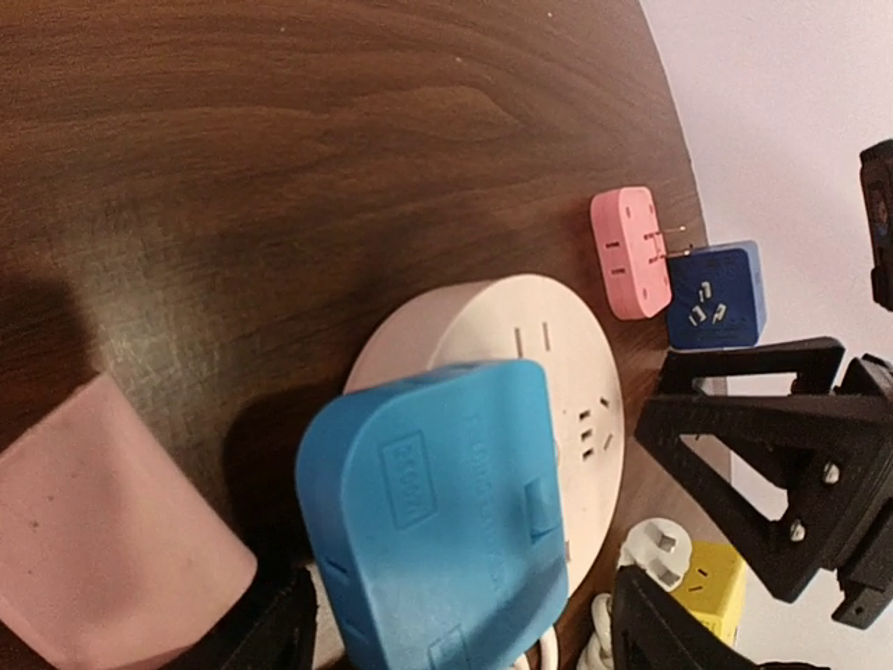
Operator: I'm trying to aim at the yellow cube — tell me the sideways and up/down shift. Use inches.
Robot: right by 5.4 / down by 4.7
Operator: How far do the arm's fingertips sit from the small pink adapter near column 624, row 217 (inches)?
Robot: 7.0
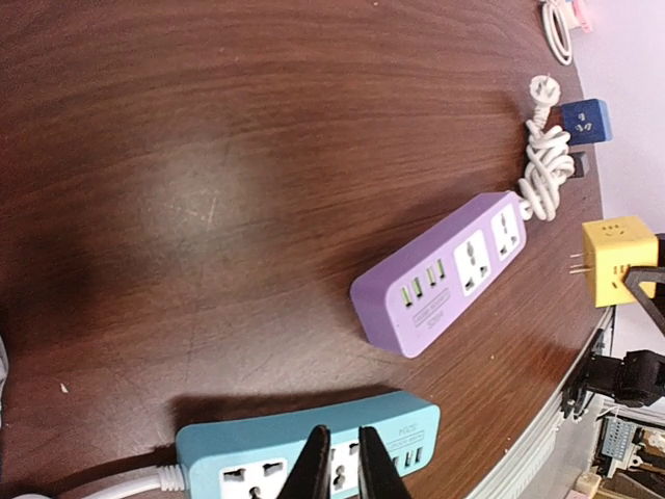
Operator: I'm trying to aim at the yellow plug — tell me the sideways and up/down shift. Use inches.
Robot: right by 9.1 / up by 0.2
